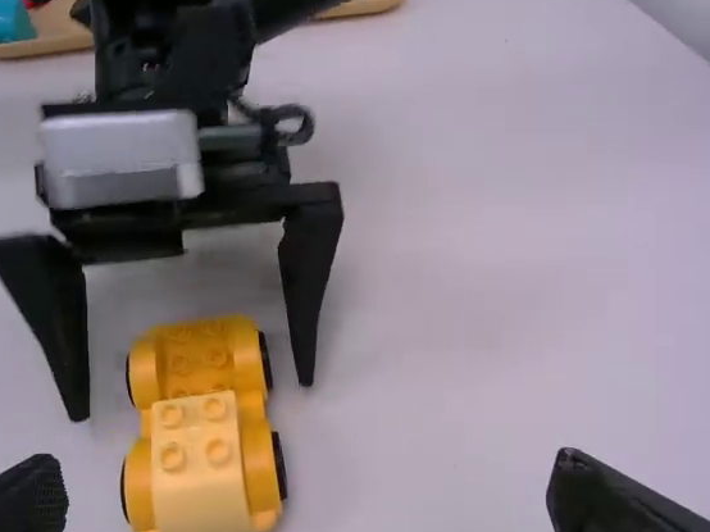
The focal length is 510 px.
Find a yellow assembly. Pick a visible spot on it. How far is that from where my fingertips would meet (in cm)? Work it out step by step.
Where the fingertips would meet: pixel (305, 480), depth ≈ 9.5 cm
Yellow assembly: pixel (204, 474), depth ≈ 17.2 cm
Ahead = object depth − fingertip depth = 17.2 − 9.5 = 7.7 cm
Right of the fingertips ≈ -3.4 cm
Down from the fingertips ≈ 2.7 cm
Distance = √(ahead² + right² + down²) = √(7.7² + (-3.4)² + 2.7²) = 8.8 cm
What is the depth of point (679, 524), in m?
0.064
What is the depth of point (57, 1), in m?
0.462
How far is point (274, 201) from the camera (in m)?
0.197
